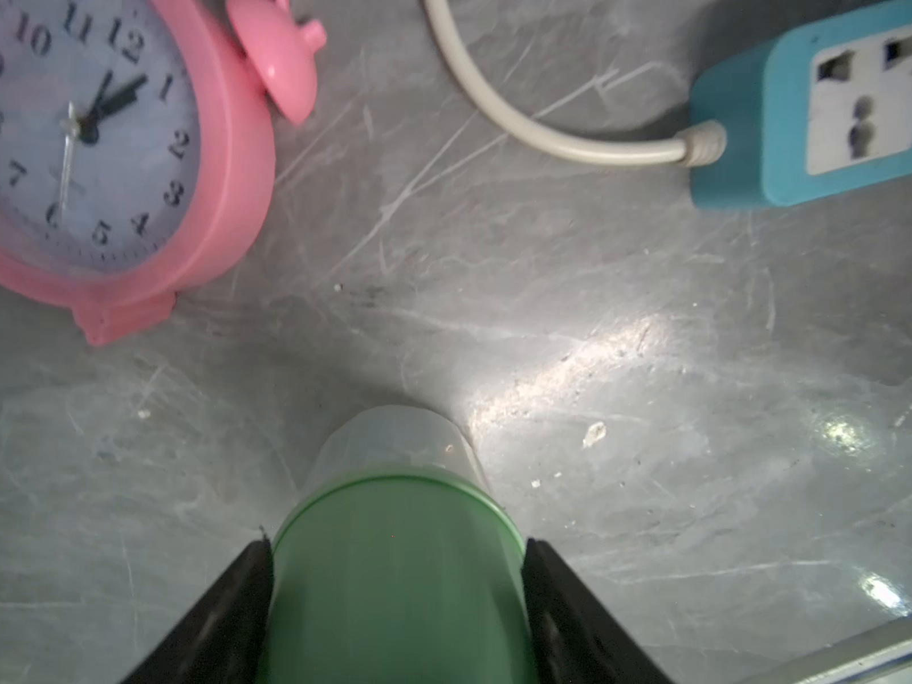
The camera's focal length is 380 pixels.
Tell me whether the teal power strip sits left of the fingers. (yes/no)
no
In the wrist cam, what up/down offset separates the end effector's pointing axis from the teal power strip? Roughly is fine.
4 inches up
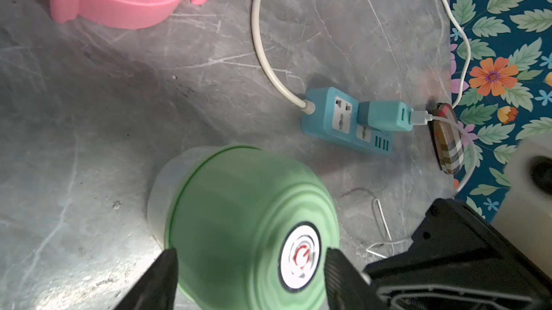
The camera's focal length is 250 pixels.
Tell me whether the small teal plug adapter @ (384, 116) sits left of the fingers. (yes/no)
no
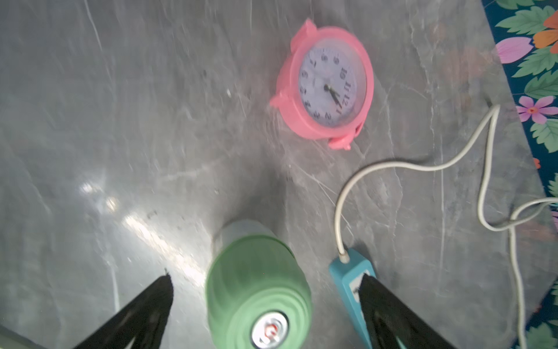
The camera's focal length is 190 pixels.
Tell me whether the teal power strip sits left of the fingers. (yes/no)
no
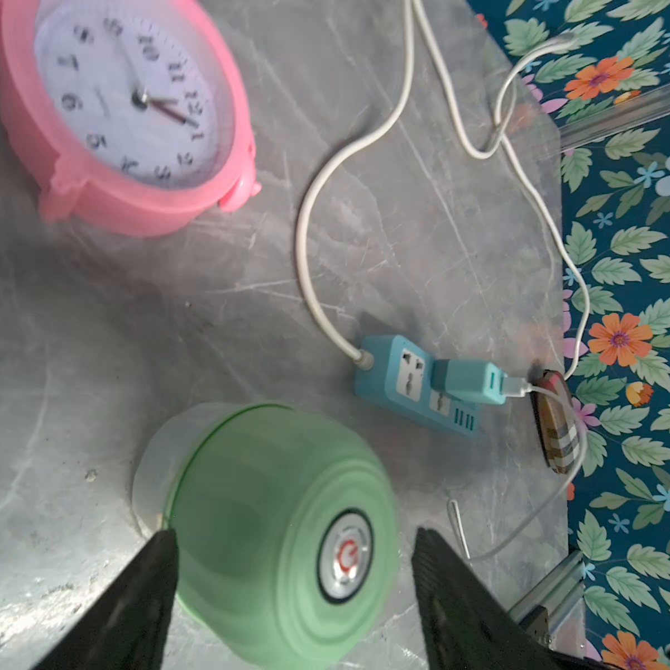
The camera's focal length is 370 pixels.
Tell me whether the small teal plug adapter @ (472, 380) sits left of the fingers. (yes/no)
no
